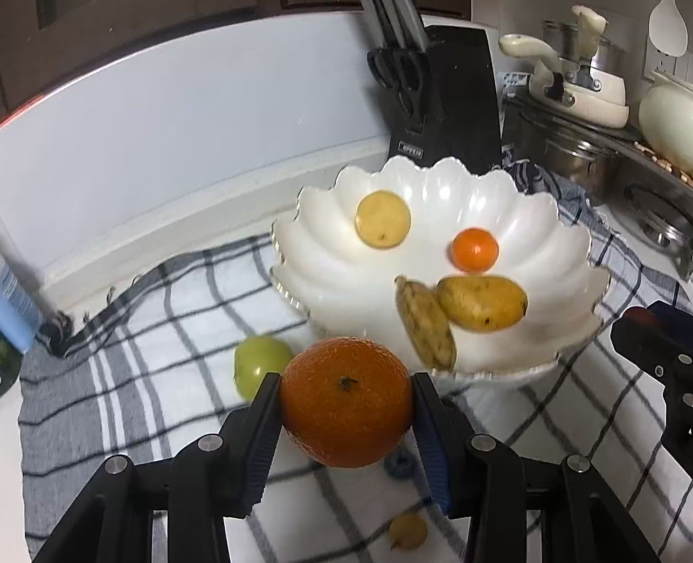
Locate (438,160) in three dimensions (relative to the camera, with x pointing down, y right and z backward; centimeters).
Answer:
(-14.5, 11.0, -36.7)

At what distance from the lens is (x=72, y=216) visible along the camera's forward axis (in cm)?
28.6

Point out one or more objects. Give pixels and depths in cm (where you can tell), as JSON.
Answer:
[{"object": "blueberry", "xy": [400, 465], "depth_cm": 17.9}, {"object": "white scalloped bowl", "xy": [339, 303], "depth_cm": 28.4}, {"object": "green apple", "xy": [256, 365], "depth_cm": 20.7}, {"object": "pump bottle", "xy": [0, 292]}, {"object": "small yellow fruit", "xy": [408, 533], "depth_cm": 14.3}]

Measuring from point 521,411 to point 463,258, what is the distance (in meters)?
0.147

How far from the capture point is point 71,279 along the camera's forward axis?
12.14 inches

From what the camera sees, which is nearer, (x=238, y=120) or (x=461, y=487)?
(x=461, y=487)

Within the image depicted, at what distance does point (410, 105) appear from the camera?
1.156 feet

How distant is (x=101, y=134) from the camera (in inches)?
10.20

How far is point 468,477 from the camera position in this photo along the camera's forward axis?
0.063 meters

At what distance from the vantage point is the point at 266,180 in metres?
0.397

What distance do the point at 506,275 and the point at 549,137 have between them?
263mm

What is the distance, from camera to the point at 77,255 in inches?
12.25

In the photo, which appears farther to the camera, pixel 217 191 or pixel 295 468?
pixel 217 191

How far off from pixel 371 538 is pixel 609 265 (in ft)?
1.250

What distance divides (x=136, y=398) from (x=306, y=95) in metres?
0.380

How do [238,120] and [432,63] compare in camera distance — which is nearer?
[432,63]

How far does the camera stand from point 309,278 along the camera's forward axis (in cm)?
27.9

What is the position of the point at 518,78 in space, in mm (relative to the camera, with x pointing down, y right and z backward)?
(-340, 284, -422)
